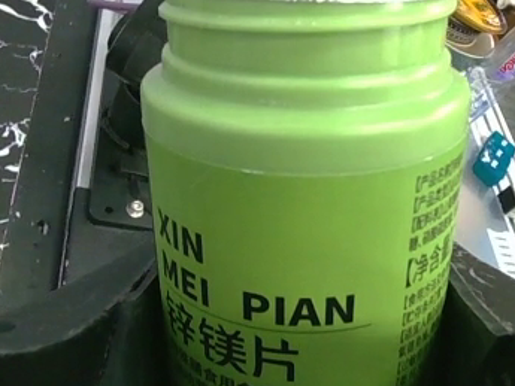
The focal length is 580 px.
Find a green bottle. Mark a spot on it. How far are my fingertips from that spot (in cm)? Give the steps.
Where the fingertips would meet: at (302, 224), depth ≈ 14.9 cm
Green bottle: at (305, 102), depth ≈ 7.0 cm
Forward = object depth − fingertip depth = 7.0 − 14.9 = -7.9 cm
Right of the fingertips ≈ 0.1 cm
Down from the fingertips ≈ -2.5 cm
Total distance = √(forward² + right² + down²) = √((-7.9)² + 0.1² + (-2.5)²) = 8.3 cm
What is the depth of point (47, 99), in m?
0.506
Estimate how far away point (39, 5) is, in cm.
55.6
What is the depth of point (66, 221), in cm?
45.1
